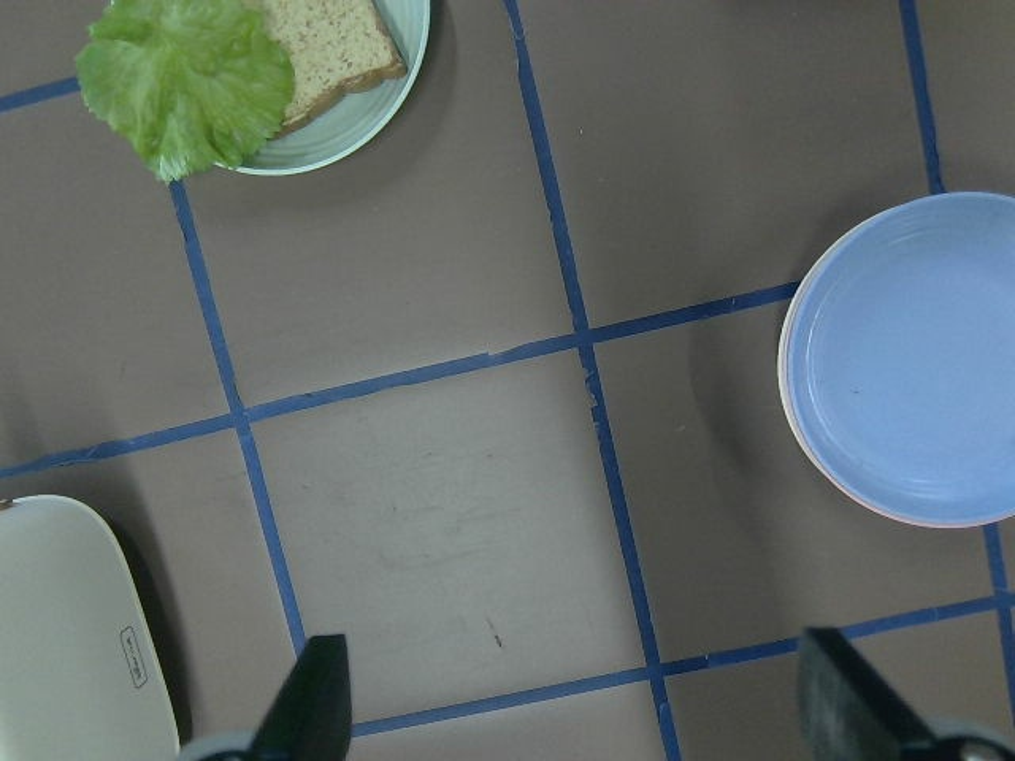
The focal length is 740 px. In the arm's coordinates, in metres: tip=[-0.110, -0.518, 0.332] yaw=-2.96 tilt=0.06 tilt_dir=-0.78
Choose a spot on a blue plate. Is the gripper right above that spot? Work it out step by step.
Blue plate: pixel (912, 382)
Going straight down, the gripper lands at: (551, 434)
Offset right in the picture ≈ 0.237 m
Offset up in the picture ≈ 0.030 m
Picture right, in the arm's axes = (cos(yaw), sin(yaw)) = (cos(-2.96), sin(-2.96)) = (-0.984, -0.181)
Picture up, in the arm's axes = (-sin(yaw), cos(yaw)) = (0.181, -0.984)
Move = offset right * picture right + offset up * picture up = 0.237 * (-0.984, -0.181) + 0.030 * (0.181, -0.984) = (-0.228, -0.072) m
New position = tip + move = (-0.110, -0.518) + (-0.228, -0.072) = (-0.338, -0.590) m
Distance to move = sqrt((-0.228)^2 + (-0.072)^2) = 0.239 m
Lined up (within 0.02 m)? 0.239 >= 0.02, so no
